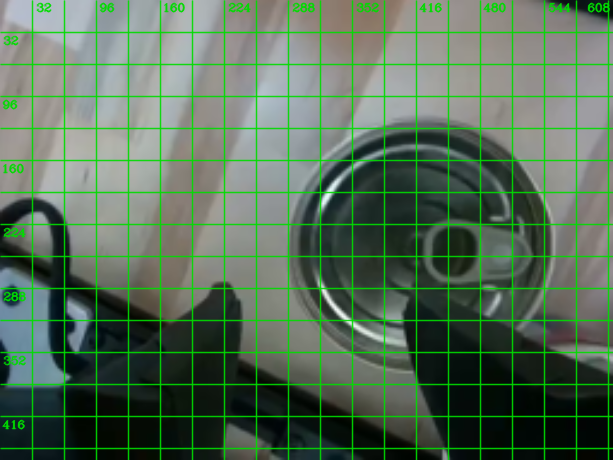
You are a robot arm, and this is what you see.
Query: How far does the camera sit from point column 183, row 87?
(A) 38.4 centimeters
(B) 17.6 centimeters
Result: (B)
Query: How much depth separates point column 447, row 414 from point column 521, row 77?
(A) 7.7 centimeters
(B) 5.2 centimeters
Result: (A)
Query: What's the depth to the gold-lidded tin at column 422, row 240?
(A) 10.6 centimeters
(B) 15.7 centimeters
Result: (B)
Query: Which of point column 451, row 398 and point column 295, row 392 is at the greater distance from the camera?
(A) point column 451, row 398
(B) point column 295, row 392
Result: (B)
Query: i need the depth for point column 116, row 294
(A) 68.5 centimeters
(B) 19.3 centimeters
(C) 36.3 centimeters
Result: (B)
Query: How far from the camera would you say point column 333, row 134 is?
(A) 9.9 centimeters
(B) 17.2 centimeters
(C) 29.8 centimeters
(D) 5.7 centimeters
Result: (B)
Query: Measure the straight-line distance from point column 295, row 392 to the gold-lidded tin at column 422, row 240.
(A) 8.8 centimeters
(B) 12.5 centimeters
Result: (A)
